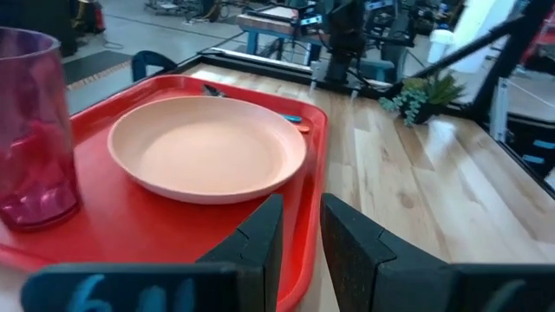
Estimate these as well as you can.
Question: I want the one farther from the camera, point (311, 95) or point (421, 146). Format: JSON
Answer: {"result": "point (311, 95)"}

Question: Distance of point (408, 108) from the lens (metres)? Format: JSON
Answer: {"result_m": 0.610}

Question: Tell me which of point (186, 208) and point (3, 144) sits nearer to the lens. Format: JSON
Answer: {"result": "point (3, 144)"}

Question: Let me check the distance from point (186, 208) to point (408, 108). (Unit: metres) Format: JSON
Answer: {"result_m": 0.515}

